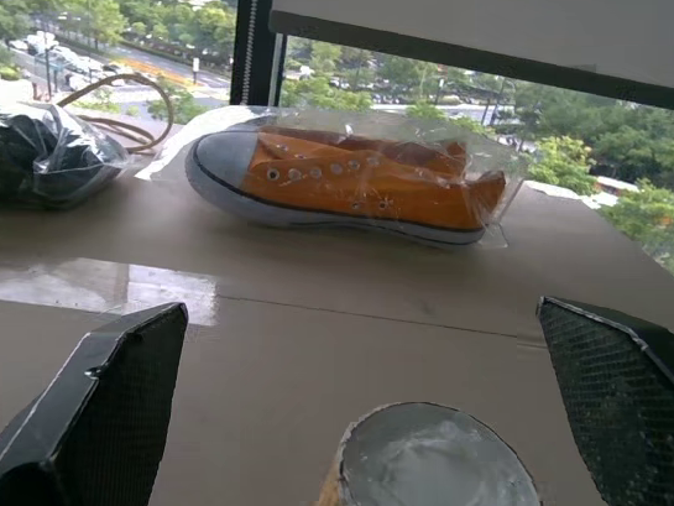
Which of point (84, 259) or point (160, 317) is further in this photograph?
point (84, 259)

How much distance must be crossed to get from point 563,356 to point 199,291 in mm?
249

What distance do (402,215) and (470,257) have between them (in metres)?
0.068

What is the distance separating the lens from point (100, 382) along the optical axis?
64 millimetres

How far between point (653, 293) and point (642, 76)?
1.692ft

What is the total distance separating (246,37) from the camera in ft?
2.459

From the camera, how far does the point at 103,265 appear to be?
12.33 inches

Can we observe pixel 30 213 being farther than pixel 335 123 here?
No

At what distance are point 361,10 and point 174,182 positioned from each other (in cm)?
48.5

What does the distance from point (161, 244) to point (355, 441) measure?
26.2 cm

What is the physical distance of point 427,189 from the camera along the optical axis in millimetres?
421

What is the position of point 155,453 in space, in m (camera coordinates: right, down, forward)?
(-0.030, 0.034, 0.080)

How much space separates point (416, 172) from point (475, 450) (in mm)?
314

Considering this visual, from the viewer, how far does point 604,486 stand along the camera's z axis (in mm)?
80

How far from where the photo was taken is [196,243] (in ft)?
1.188

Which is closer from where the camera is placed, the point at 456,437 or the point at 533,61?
the point at 456,437

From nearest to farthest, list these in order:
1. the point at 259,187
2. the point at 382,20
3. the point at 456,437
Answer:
the point at 456,437 < the point at 259,187 < the point at 382,20

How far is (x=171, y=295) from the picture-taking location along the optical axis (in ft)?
0.978

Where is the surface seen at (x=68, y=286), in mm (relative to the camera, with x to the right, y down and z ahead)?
(-161, 20, 285)

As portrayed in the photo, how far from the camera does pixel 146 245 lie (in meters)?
0.346

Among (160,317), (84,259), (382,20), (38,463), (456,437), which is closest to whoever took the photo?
(38,463)

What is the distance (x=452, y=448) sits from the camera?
0.136 m

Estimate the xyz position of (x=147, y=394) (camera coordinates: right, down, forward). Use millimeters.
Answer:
(-31, 23, 78)
